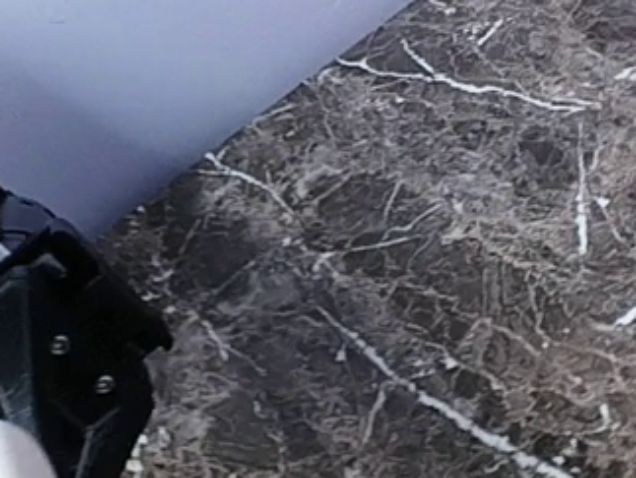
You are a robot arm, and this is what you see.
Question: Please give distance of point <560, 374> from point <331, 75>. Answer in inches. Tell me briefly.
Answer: Around 15.7in.

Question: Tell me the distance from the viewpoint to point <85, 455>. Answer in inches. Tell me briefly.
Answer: Roughly 7.1in from the viewpoint.

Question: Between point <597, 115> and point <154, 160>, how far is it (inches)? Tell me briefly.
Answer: 17.3in

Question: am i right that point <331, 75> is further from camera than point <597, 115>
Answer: yes

